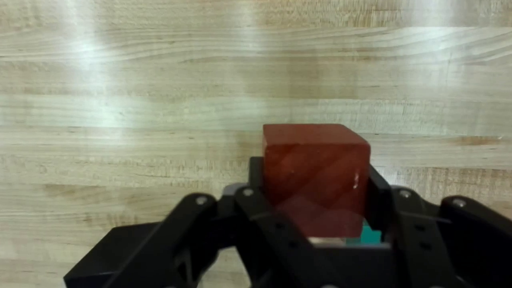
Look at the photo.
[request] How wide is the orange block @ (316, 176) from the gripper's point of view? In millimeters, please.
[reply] 50
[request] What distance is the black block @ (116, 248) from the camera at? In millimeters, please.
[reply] 225
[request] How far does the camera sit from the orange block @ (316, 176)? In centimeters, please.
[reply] 14.0
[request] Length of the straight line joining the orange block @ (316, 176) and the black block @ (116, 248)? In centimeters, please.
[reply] 17.2
